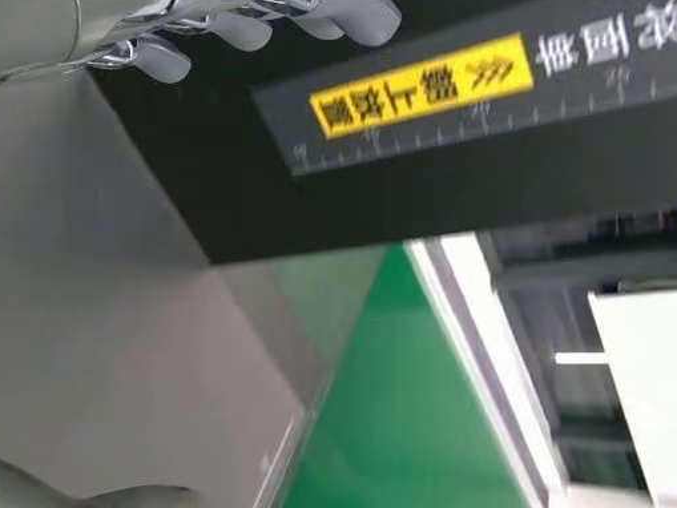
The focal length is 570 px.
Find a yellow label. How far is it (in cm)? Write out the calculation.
Location: (478, 75)
Opposite edges: (414, 64), (428, 113)
Size in the image = √((428 - 414)² + (113 - 64)²) = 51 px
Actual size ≈ 2.2 cm
Depth = focal length · actual size / size in the image = 570 · 2.2 / 51 = 24.6 cm
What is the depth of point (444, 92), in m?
0.24
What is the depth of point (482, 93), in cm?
23.2
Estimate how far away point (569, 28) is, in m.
0.20
